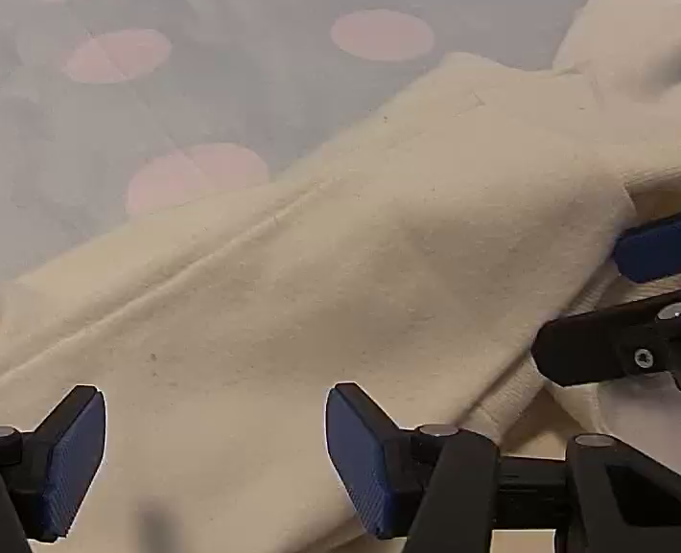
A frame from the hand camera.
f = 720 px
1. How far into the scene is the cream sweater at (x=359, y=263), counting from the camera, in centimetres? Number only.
22.8
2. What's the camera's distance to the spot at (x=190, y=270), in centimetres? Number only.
22.4
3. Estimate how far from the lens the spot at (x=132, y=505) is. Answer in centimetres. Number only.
20.0
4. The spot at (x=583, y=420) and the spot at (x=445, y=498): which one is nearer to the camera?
spot at (x=445, y=498)
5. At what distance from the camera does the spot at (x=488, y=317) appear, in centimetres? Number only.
23.1
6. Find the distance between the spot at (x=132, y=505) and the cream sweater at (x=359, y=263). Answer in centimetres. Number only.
10.3
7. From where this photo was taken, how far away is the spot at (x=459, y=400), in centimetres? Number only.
22.3
